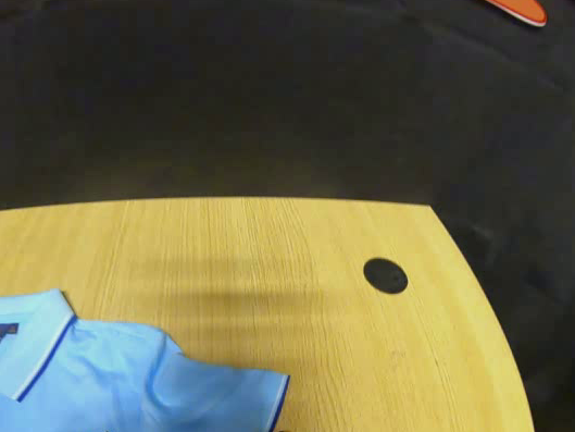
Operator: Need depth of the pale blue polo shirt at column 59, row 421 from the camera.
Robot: Roughly 173 mm from the viewpoint.
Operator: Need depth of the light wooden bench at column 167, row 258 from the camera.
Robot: Roughly 347 mm from the viewpoint.
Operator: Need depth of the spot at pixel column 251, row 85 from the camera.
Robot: Roughly 318 mm from the viewpoint.
